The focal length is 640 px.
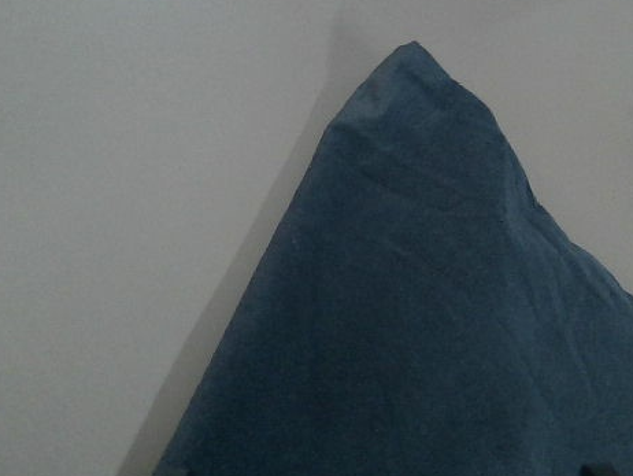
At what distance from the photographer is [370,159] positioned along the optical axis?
27.4 cm

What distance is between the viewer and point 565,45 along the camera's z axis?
1.222ft

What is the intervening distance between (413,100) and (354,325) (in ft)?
0.366

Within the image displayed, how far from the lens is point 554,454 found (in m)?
0.279

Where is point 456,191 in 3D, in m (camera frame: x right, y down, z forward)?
(0.064, -0.021, 0.289)

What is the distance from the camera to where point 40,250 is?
206 millimetres

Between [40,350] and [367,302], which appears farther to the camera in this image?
[367,302]

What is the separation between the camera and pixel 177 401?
21.4cm

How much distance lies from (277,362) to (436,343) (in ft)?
0.238

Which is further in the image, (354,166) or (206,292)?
(354,166)

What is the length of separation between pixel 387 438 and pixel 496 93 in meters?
0.191

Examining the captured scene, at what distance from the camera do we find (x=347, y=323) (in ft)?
0.806

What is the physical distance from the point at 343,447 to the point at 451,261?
0.095 metres

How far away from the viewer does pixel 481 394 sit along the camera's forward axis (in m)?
0.266

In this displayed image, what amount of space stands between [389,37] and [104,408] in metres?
0.209

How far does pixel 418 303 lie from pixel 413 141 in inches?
2.90

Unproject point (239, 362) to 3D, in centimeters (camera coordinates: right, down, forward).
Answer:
(-2.7, 4.3, 22.2)

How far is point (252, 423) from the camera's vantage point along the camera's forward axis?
0.218 m

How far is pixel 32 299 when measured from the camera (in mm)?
201

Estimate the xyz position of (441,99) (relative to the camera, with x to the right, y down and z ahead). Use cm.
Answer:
(5.9, -6.6, 30.1)

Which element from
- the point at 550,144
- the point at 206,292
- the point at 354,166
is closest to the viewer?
the point at 206,292

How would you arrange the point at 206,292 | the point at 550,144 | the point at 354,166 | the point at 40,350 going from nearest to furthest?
1. the point at 40,350
2. the point at 206,292
3. the point at 354,166
4. the point at 550,144
